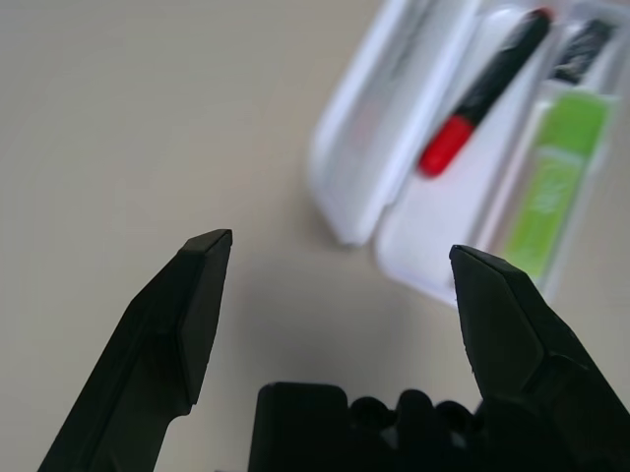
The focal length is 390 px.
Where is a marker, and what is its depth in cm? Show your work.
Position in the image: (535, 27)
Edges: (475, 83), (496, 99)
Size in pixels = sqrt((496 - 475)^2 + (99 - 83)^2) = 26 px
True size ≈ 1.5 cm
Distance = focal length * true size / size in pixels = 390 * 1.5 / 26 = 22.5 cm
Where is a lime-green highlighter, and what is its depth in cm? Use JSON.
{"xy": [569, 135], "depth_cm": 20.2}
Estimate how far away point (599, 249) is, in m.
0.193
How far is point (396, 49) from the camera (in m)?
0.165
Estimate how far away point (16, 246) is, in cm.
24.5
